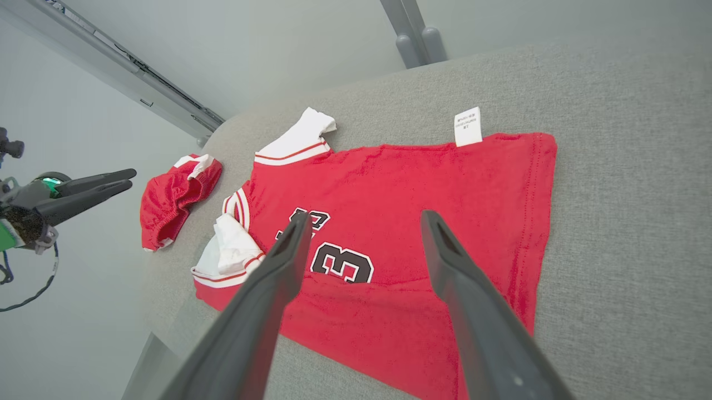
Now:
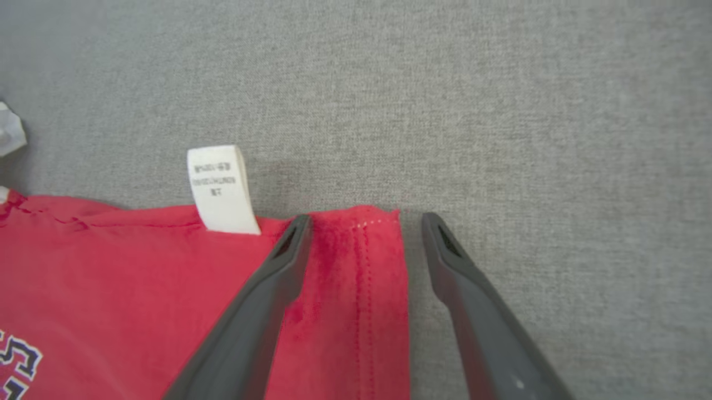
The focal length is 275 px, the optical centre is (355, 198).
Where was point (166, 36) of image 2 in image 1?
[410, 122]
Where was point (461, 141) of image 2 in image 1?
[585, 176]
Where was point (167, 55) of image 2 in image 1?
[411, 131]
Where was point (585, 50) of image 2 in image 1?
[656, 136]
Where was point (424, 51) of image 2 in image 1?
[564, 134]
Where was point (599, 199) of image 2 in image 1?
[662, 204]
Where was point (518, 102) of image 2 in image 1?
[617, 159]
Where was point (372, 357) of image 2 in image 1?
[535, 270]
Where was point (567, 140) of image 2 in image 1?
[645, 177]
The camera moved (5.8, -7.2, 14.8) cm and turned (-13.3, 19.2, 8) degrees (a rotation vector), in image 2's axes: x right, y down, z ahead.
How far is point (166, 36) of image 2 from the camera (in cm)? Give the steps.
In image 1: (410, 122)
Lens distortion: small
Without the rotation = (410, 122) rotated by (13.3, -19.2, -8) degrees = (301, 46)
Disparity in x = 301 − 166 = 135 px
Pixels from centre = 301 − 355 = -54 px
Depth = (focal length × move right − pixels from centre × move ahead) / disparity = (275 × 5.8 − (-54) × 14.8) / 135 = (1595 − (-799.2)) / 135 = 2394.2 / 135 = 17.7 cm
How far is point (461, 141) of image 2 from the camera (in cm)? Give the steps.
In image 1: (585, 176)
Lens distortion: small
Without the rotation = (585, 176) rotated by (13.3, -19.2, -8) degrees = (458, 97)
Disparity in y = 97 − 141 = -44 px
Pixels from centre = 97 − 198 = -101 px
Depth = (focal length × move down − pixels from centre × move ahead) / disparity = (275 × (-7.2) − (-101) × 14.8) / (-44) = (-1980 − (-1494.8)) / (-44) = -485.2 / (-44) = 11.0 cm
